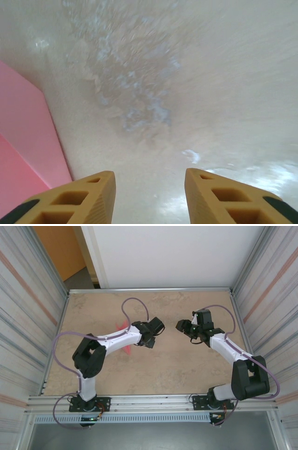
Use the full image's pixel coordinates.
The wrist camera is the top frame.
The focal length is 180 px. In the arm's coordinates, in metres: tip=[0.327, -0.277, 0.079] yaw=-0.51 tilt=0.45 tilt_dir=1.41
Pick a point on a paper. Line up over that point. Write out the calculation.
Paper: at (23, 121)
Going straight down, the gripper lands at: (160, 148)
Error right in the picture ≈ -0.104 m
Error up in the picture ≈ 0.024 m
Picture right, in the arm's axes = (cos(yaw), sin(yaw)) = (cos(-0.51), sin(-0.51)) = (0.873, -0.488)
Picture up, in the arm's axes = (-sin(yaw), cos(yaw)) = (0.488, 0.873)
Move = error right × picture right + error up × picture up = -0.104 × (0.873, -0.488) + 0.024 × (0.488, 0.873) = (-0.079, 0.072) m
Target = tip + move = (0.327, -0.277) + (-0.079, 0.072) = (0.248, -0.205) m
Length of the move = √((-0.079)² + 0.072²) = 0.107 m
Lined up already (within 0.02 m)? 0.107 ≥ 0.02, so no
